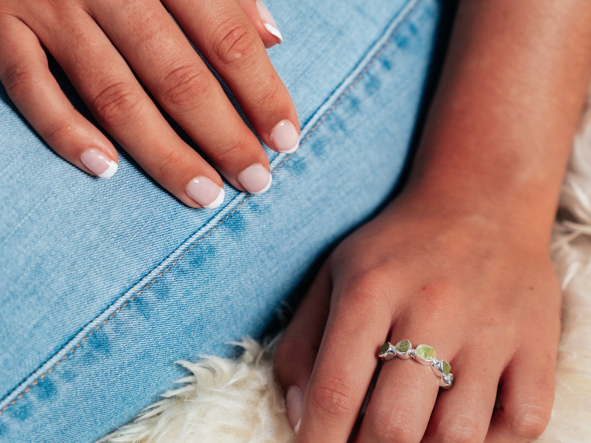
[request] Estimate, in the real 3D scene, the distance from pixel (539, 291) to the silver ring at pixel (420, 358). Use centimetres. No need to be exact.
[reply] Somewhere around 5cm.
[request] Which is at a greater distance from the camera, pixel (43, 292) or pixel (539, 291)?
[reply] I'd go with pixel (539, 291).
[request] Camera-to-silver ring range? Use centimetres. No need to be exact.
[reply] It's about 20cm away.
